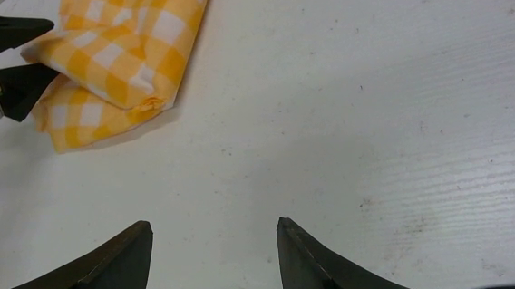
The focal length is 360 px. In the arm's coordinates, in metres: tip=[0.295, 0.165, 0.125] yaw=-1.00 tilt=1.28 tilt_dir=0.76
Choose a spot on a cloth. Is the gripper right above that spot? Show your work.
Cloth: at (131, 14)
Spot straight below the gripper: (304, 256)
Offset right in the picture ≈ -0.155 m
Offset up in the picture ≈ 0.259 m
Picture right, in the arm's axes = (cos(yaw), sin(yaw)) = (cos(-1.00), sin(-1.00)) = (0.540, -0.841)
Picture up, in the arm's axes = (-sin(yaw), cos(yaw)) = (0.841, 0.540)
Move = offset right × picture right + offset up × picture up = -0.155 × (0.540, -0.841) + 0.259 × (0.841, 0.540) = (0.134, 0.270) m
Goal = tip + move = (0.295, 0.165) + (0.134, 0.270) = (0.429, 0.435) m
Length of the move = √(0.134² + 0.270²) = 0.301 m
Lined up (within 0.02 m)? 0.301 ≥ 0.02, so no
